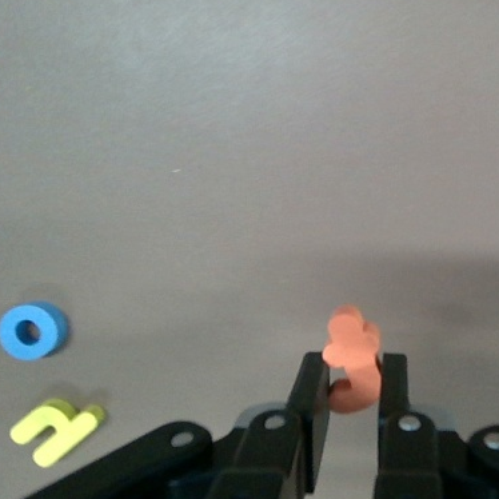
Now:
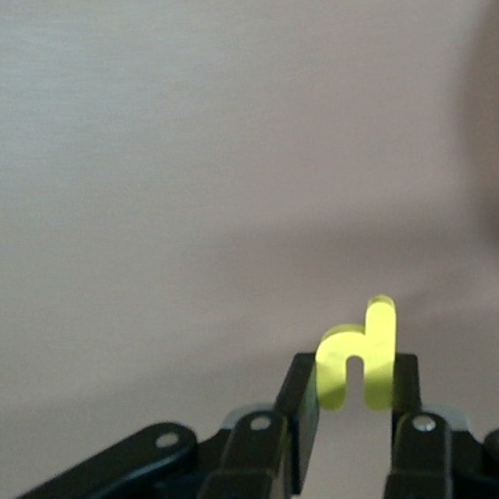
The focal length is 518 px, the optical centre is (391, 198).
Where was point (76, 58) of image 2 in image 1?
[368, 38]
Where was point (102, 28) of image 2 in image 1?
[395, 17]
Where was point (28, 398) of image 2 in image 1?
[247, 318]
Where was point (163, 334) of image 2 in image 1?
[369, 296]
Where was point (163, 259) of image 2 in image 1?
[388, 230]
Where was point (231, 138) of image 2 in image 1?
[476, 138]
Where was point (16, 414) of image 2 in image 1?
[235, 329]
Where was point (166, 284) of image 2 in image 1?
[384, 253]
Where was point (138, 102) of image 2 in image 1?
[406, 87]
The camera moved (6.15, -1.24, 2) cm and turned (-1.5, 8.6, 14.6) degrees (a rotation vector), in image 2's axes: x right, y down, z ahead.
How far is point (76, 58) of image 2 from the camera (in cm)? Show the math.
Same point in image 1: (368, 38)
Lens distortion: small
With the camera's turn undone = (368, 38) rotated by (1.5, -8.6, -14.6) degrees = (246, 40)
Disparity in x = 246 - 76 = 170 px
Pixels from centre = 246 - 391 = -145 px
Depth = (focal length × move right - pixels from centre × move ahead) / disparity = (518 × 6.15 - (-145) × 2) / 170 = (3185.7 - (-290)) / 170 = 3475.7 / 170 = 20.4 cm
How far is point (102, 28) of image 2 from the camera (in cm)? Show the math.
Same point in image 1: (395, 17)
Lens distortion: small
With the camera's turn undone = (395, 17) rotated by (1.5, -8.6, -14.6) degrees = (268, 14)
Disparity in x = 268 - 102 = 166 px
Pixels from centre = 268 - 391 = -123 px
Depth = (focal length × move right - pixels from centre × move ahead) / disparity = (518 × 6.15 - (-123) × 2) / 166 = (3185.7 - (-246)) / 166 = 3431.7 / 166 = 20.7 cm
